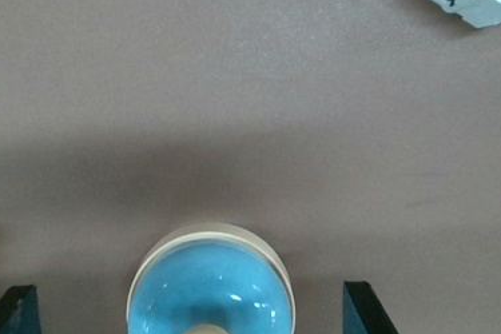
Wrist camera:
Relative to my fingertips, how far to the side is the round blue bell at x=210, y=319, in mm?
6mm right.
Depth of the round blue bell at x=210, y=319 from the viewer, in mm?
About 168mm.
